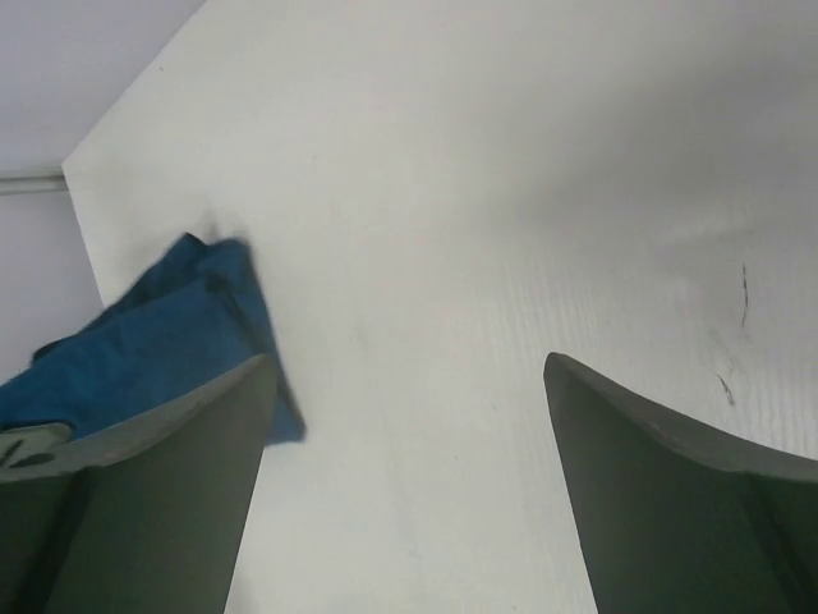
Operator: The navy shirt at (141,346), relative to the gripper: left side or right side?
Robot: left
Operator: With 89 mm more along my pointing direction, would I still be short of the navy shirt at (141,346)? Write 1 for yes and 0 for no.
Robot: 1
